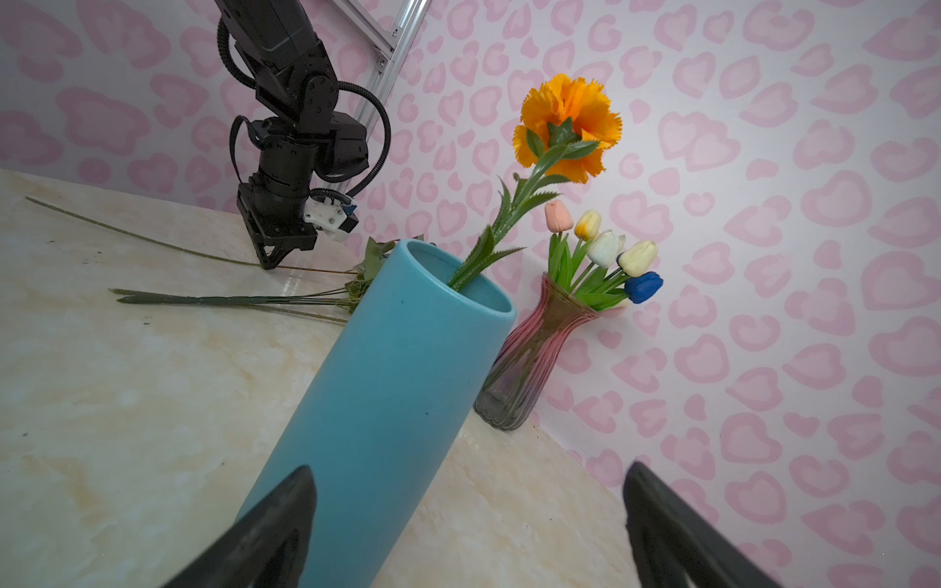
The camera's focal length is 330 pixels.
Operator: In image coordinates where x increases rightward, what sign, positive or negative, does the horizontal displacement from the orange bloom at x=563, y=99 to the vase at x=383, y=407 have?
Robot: negative
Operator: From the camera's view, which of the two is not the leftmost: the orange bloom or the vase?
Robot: the orange bloom
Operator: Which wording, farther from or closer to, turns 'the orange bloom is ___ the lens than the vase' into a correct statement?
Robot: farther from
